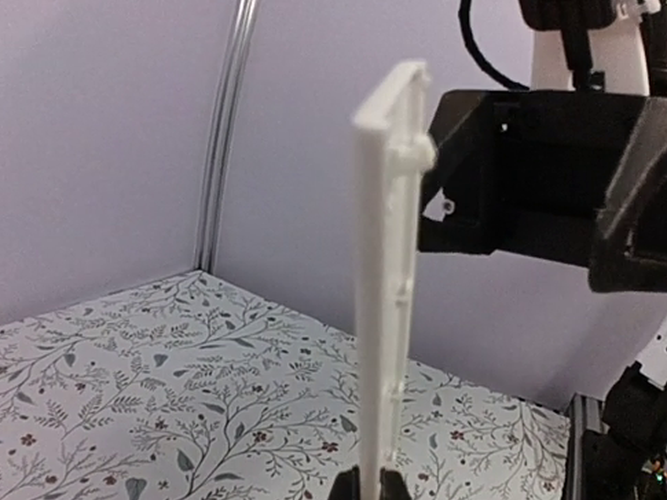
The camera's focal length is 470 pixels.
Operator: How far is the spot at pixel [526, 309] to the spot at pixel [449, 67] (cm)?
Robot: 39.0 cm
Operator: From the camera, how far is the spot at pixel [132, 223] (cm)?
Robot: 74.3 cm
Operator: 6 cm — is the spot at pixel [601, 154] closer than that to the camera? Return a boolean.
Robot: false
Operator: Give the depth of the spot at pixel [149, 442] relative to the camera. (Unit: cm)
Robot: 41.9 cm
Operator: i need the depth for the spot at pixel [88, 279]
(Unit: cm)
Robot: 68.5 cm
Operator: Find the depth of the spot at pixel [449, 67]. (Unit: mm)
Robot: 665 mm
